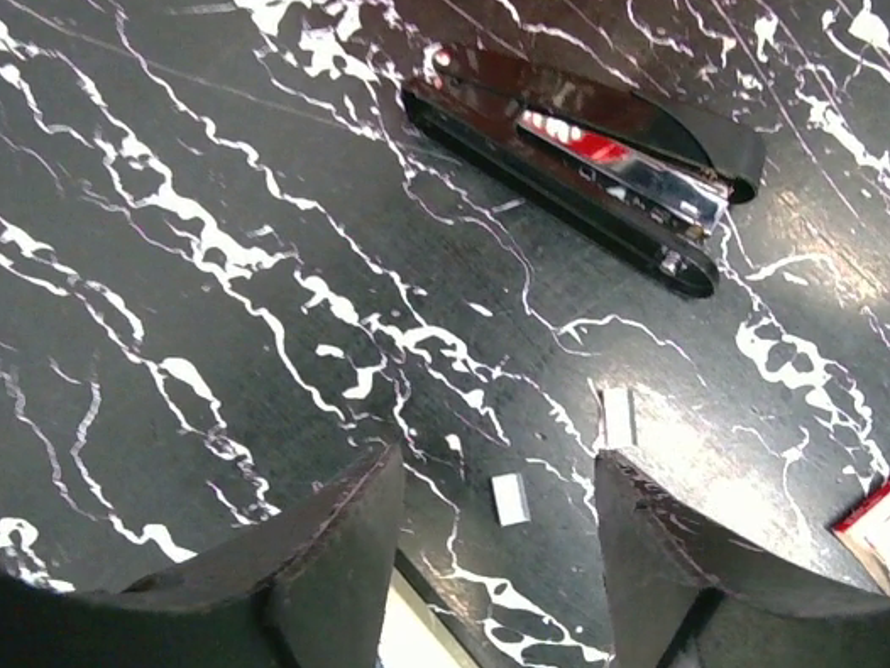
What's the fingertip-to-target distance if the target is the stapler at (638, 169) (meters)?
0.174
